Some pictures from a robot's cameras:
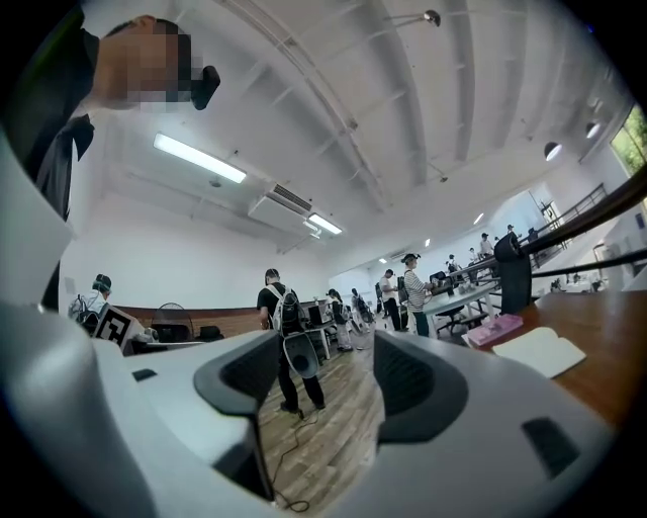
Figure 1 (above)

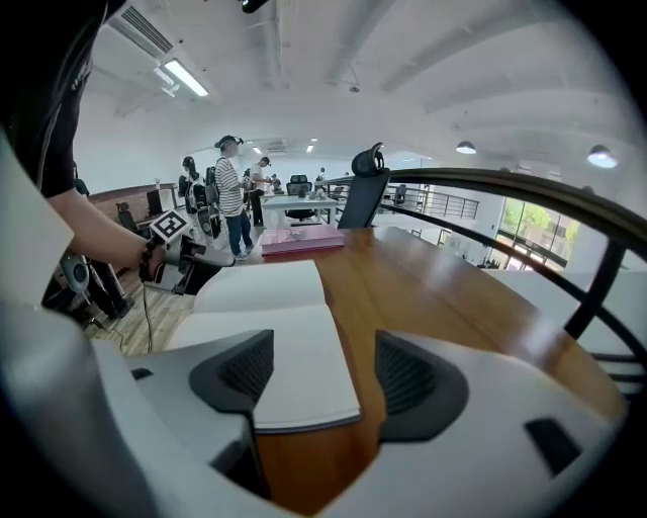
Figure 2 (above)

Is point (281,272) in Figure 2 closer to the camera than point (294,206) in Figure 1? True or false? True
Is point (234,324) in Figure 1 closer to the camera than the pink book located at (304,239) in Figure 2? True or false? False
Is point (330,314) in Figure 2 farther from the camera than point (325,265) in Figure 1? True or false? False
